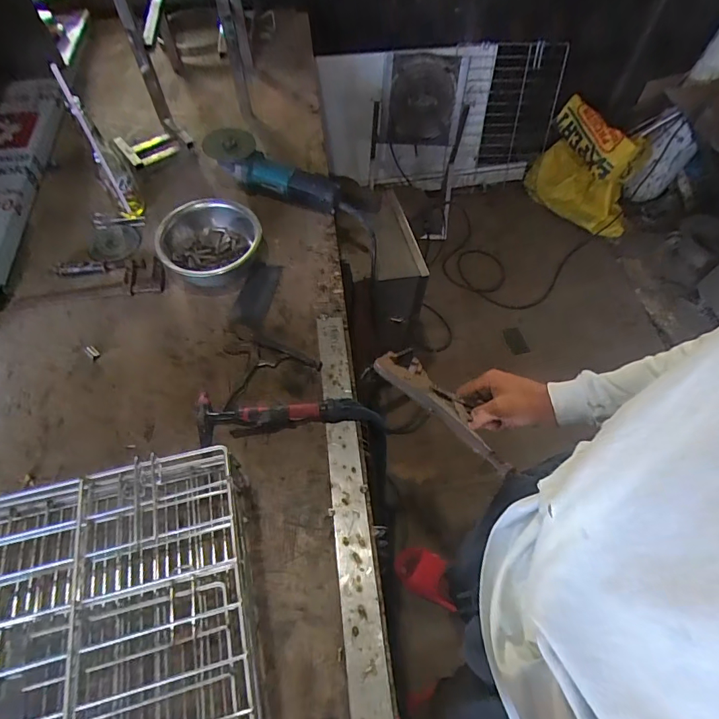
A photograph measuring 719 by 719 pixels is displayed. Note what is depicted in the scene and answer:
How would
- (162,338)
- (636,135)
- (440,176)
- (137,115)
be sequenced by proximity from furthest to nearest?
(440,176), (636,135), (137,115), (162,338)

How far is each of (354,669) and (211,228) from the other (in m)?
0.754

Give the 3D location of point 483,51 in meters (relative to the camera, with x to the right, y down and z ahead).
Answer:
(0.537, -1.335, 1.858)

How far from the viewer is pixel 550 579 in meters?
0.274

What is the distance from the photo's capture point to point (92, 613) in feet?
1.369

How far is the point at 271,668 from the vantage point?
20.02 inches

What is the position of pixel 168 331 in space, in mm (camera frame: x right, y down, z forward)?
(-342, -50, 770)

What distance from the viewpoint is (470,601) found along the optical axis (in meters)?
1.204

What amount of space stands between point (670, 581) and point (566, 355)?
68.17 inches

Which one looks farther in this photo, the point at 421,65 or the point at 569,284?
the point at 569,284

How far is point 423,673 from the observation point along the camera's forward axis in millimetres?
1101

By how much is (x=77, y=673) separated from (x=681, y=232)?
2325mm

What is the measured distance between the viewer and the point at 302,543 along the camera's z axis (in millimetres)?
575

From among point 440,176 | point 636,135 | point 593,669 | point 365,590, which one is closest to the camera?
point 593,669

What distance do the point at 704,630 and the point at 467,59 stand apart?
7.003 feet

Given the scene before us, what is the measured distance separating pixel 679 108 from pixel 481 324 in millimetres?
1244

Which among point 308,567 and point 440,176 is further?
point 440,176

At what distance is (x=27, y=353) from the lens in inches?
27.25

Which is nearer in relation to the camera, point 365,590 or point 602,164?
point 365,590

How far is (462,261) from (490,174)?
2.288 feet

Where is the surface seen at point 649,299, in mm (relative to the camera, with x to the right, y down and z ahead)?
(1189, -247, 1756)

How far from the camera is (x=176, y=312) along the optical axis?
30.59 inches

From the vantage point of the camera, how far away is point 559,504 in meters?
0.290
